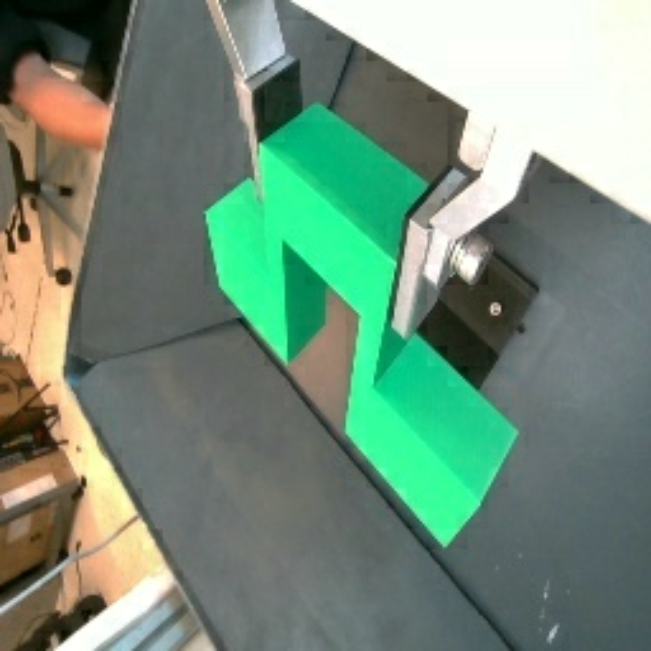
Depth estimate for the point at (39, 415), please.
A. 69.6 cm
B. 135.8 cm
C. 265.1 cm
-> C. 265.1 cm
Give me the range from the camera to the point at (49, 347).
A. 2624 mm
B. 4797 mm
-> A. 2624 mm
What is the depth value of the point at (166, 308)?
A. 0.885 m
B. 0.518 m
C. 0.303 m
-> B. 0.518 m
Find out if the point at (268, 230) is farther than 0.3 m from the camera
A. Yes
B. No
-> B. No
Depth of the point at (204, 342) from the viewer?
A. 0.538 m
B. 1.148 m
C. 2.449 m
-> A. 0.538 m
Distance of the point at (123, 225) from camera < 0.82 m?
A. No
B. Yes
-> B. Yes
